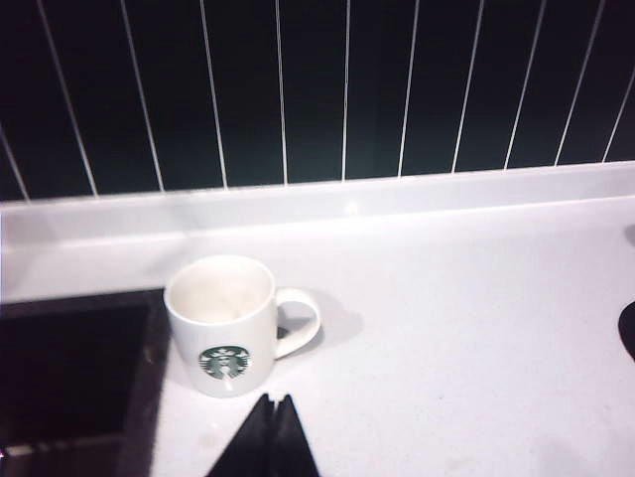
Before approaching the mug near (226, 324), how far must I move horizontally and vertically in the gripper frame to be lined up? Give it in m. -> 0.066 m to the left, then 0.146 m down
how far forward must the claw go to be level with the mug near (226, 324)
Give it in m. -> around 0.185 m
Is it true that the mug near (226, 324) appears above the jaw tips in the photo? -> yes
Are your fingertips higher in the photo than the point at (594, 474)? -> yes
